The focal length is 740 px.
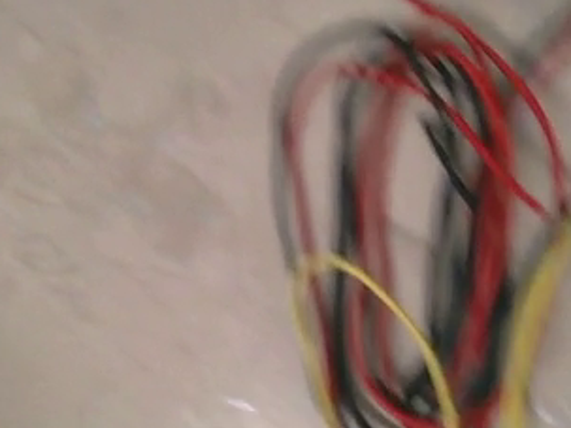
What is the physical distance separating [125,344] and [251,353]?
73 mm

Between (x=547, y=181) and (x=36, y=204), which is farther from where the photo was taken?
(x=36, y=204)

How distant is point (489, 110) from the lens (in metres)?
0.264

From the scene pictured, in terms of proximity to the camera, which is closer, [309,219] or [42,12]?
[309,219]

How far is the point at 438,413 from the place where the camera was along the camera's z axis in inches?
10.66

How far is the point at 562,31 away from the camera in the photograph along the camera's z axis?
0.270m

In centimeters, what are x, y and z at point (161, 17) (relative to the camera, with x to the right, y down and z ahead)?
(-6.3, -9.9, 37.3)

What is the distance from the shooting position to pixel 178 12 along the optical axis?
367mm

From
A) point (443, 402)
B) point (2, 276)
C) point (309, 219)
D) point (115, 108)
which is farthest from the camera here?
point (2, 276)

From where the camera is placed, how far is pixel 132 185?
0.367 m

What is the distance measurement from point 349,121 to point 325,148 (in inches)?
0.60

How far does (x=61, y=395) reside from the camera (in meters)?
0.374

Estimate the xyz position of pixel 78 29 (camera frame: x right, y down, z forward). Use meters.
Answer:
(-0.115, -0.102, 0.404)

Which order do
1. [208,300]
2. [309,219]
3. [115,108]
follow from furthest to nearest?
[115,108], [208,300], [309,219]

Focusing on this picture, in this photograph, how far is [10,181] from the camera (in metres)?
0.416

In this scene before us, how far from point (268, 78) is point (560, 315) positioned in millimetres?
159

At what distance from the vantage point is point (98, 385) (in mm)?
361

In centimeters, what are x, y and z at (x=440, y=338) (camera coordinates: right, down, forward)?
(5.6, 4.5, 27.2)

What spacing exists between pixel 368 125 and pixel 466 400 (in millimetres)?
113

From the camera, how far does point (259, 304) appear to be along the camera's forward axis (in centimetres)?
32.0

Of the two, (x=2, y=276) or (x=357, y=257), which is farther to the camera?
(x=2, y=276)

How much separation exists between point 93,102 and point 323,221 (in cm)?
15.5

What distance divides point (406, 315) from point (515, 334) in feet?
0.125
